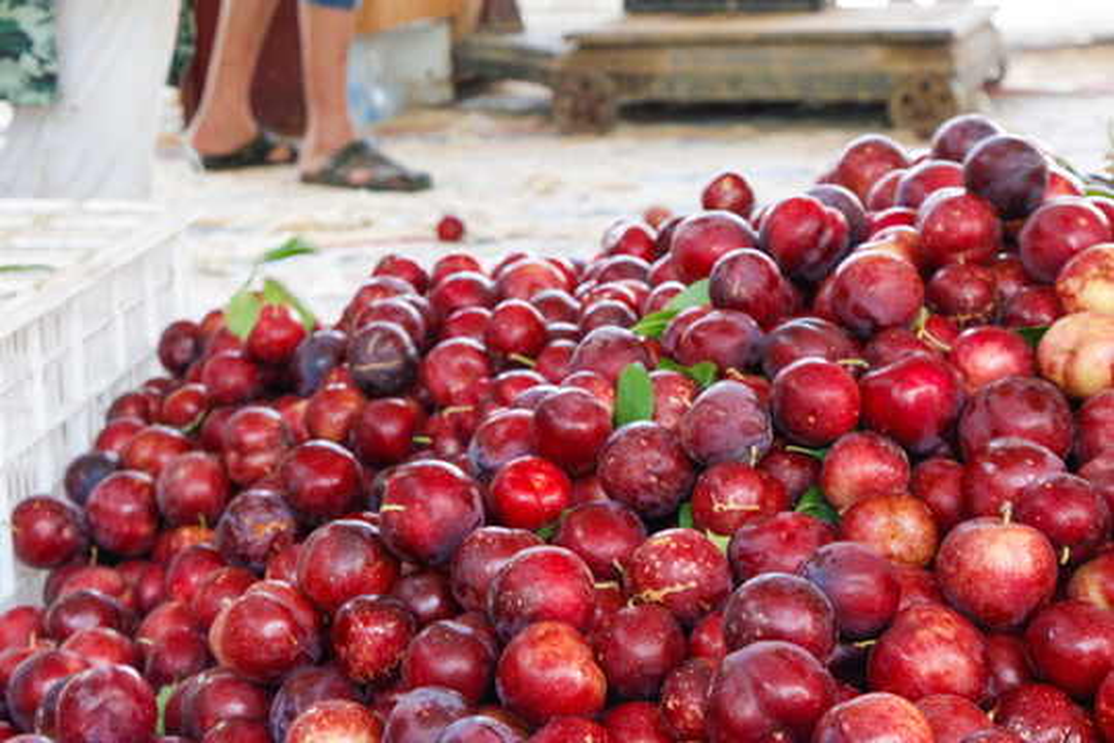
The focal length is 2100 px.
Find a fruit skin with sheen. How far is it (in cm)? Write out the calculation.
Location: (999, 570)
Edges: (937, 556), (1055, 587)
Apparent span = sqrt((1055 - 937)^2 + (587 - 556)^2) = 122 px
True span: about 5.3 cm
Distance = focal length * true span / apparent span = 2100 * 5.3 / 122 = 91.2 cm
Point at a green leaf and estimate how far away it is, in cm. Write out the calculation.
Location: (673, 308)
Edges: (638, 333), (706, 285)
Apparent span = sqrt((706 - 638)^2 + (333 - 285)^2) = 83 px
True span: about 4.5 cm
Distance = focal length * true span / apparent span = 2100 * 4.5 / 83 = 113.9 cm
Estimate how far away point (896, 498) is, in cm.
97.0
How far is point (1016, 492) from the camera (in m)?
0.95
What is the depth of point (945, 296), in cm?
107.1
